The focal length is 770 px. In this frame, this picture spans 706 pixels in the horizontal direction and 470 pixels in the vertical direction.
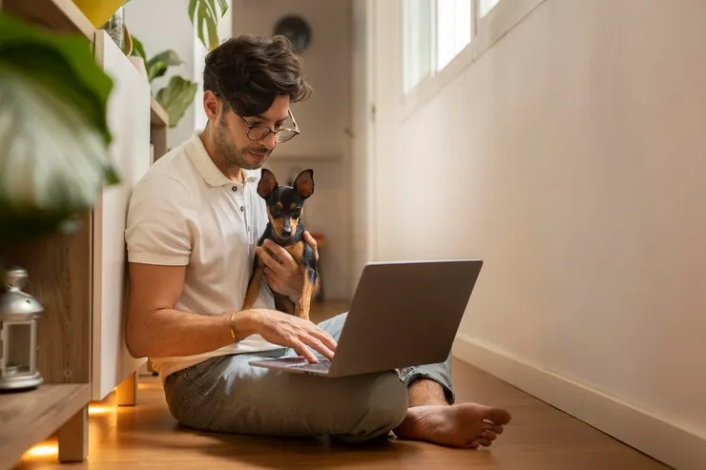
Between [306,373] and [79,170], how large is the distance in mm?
1247

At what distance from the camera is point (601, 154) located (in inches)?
71.3

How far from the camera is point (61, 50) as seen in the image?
1.10ft

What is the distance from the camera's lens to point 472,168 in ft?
9.91

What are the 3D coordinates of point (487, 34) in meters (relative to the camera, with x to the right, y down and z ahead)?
(0.49, -0.73, 2.83)

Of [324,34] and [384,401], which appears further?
[324,34]

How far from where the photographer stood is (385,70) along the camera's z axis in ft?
17.1

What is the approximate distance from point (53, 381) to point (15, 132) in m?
1.21

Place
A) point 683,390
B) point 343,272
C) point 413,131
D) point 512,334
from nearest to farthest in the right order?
point 683,390 < point 512,334 < point 413,131 < point 343,272

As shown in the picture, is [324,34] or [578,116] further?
[324,34]

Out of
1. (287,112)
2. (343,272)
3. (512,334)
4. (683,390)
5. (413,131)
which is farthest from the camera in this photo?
(343,272)

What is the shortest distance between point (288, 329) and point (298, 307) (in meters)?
0.34

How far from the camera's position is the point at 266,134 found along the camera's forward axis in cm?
169

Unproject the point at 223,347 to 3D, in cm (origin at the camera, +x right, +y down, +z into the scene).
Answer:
(-28, 25, 168)

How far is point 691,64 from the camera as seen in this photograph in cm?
141

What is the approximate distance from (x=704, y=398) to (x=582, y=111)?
2.69 feet

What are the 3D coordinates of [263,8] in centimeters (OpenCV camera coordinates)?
(-84, -213, 726)

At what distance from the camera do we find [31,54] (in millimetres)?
343

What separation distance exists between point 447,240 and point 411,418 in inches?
72.2

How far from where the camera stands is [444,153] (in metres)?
3.50

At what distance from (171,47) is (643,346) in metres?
2.24

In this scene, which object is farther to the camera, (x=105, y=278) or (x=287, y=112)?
(x=287, y=112)

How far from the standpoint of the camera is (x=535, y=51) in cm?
232
